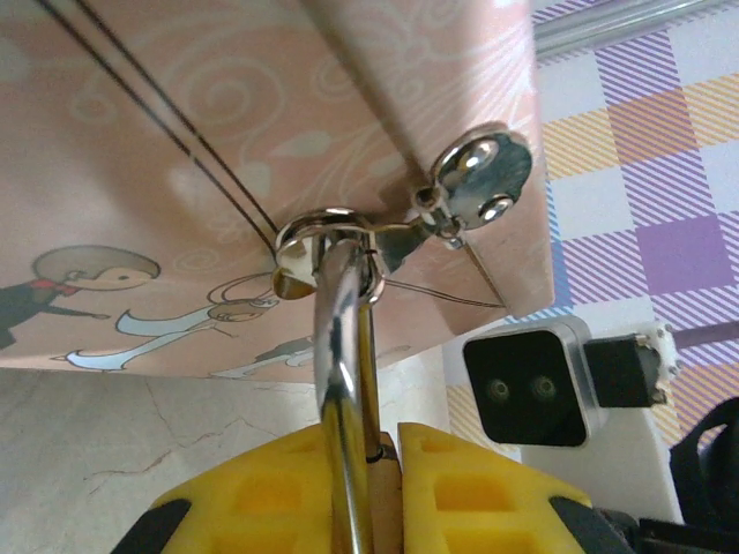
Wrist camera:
- Distance, the spot at (x=632, y=349) to the spot at (x=716, y=163)? Report lengths in cm. Digits only.
= 56.0
- Distance, the spot at (x=662, y=284) to the spot at (x=239, y=433)? Report lengths in cm. Digits only.
= 55.3
- Distance, the spot at (x=151, y=425) to the spot at (x=648, y=525)? Report lengths in cm. Digits only.
= 16.4
- Depth reading at the spot at (x=239, y=433)? Report lengths in cm. Digits only.
= 19.2
- The spot at (x=151, y=425) is how far from the camera? Report lengths in cm. Digits only.
= 15.1
- Looking at this photo, what's the depth of the spot at (x=716, y=163)? Report lengths in cm. Digits only.
= 55.2
- What's the depth of the spot at (x=632, y=349) in this frame? Report lengths in cm. Digits only.
= 14.5
